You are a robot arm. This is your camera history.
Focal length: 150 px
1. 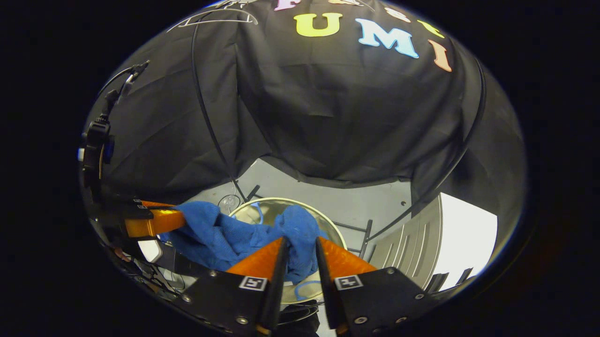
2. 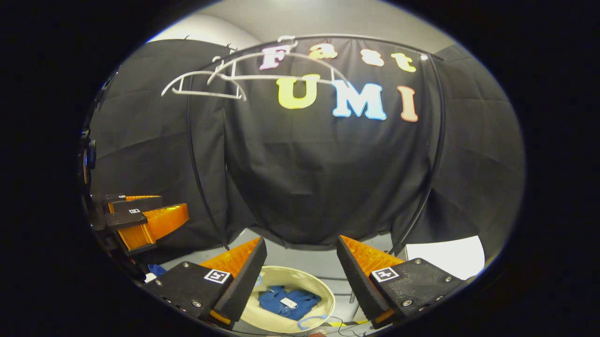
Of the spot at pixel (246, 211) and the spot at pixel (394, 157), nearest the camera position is the spot at pixel (394, 157).
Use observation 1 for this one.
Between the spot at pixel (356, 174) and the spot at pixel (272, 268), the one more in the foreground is the spot at pixel (272, 268).
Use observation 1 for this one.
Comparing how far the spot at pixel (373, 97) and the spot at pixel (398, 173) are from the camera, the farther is the spot at pixel (398, 173).
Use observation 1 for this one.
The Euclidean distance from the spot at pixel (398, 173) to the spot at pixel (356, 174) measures 38.8 cm.
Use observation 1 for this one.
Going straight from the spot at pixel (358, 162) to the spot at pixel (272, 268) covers 101.3 cm.
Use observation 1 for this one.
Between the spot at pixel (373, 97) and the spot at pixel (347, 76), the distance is 18.5 cm.
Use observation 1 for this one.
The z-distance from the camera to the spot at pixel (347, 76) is 58.0 cm.
